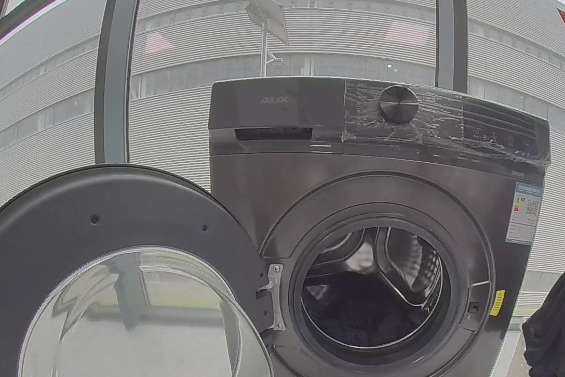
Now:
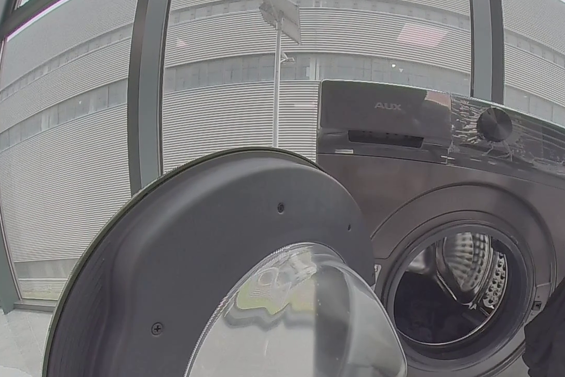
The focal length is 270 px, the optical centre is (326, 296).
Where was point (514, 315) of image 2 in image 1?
[451, 316]
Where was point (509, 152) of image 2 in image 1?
[418, 134]
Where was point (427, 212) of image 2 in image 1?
[327, 207]
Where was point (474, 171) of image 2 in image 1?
[377, 158]
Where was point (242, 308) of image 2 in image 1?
[65, 308]
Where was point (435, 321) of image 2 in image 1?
[372, 323]
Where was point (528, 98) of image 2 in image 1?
[495, 89]
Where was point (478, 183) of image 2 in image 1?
[384, 172]
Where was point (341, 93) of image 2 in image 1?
[228, 91]
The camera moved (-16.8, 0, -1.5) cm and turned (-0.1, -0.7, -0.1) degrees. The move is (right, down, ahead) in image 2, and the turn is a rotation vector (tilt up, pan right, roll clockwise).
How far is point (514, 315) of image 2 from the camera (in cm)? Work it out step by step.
Same point in image 1: (451, 316)
Lens distortion: too large to triangulate
Depth ≈ 51.4 cm
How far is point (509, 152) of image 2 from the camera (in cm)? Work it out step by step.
Same point in image 1: (418, 134)
Lens distortion: too large to triangulate
Depth ≈ 37.3 cm
